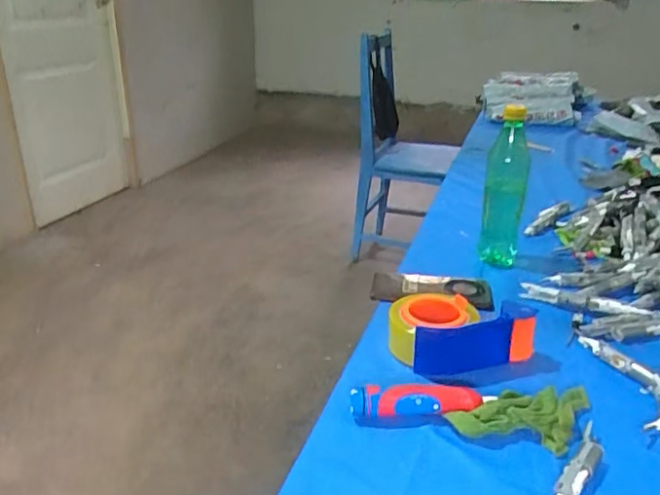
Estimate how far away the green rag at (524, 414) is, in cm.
55.1
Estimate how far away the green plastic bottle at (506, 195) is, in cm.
86.6
